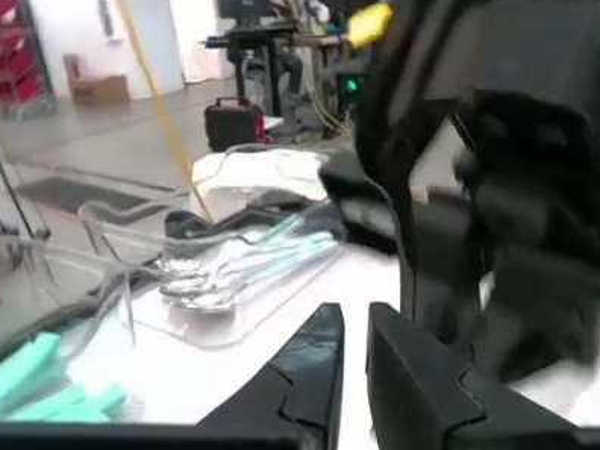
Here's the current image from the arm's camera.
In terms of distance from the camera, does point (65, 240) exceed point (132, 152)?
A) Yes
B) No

B) No

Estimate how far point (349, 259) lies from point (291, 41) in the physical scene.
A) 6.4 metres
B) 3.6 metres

B) 3.6 metres

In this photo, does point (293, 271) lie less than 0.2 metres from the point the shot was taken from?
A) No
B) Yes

A) No

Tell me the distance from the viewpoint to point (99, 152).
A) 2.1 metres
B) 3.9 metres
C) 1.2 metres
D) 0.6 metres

B) 3.9 metres

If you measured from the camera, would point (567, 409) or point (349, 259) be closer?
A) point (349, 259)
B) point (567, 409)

B) point (567, 409)

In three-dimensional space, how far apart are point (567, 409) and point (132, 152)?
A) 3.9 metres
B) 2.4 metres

A) 3.9 metres

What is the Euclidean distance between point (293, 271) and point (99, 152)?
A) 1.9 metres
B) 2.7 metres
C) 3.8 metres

C) 3.8 metres

